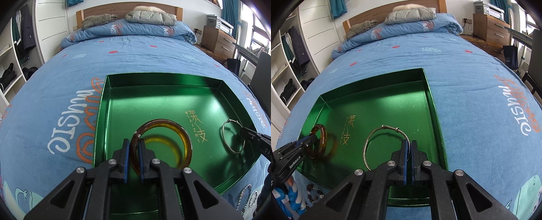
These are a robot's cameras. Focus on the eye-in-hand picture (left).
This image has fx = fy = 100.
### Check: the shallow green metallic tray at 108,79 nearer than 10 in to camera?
Yes

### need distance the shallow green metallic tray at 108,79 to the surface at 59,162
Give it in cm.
Approx. 17 cm

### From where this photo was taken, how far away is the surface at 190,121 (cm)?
Approx. 15 cm

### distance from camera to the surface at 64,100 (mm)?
Approx. 191 mm

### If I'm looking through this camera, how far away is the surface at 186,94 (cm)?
Approx. 19 cm

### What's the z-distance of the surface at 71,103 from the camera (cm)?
Approx. 18 cm

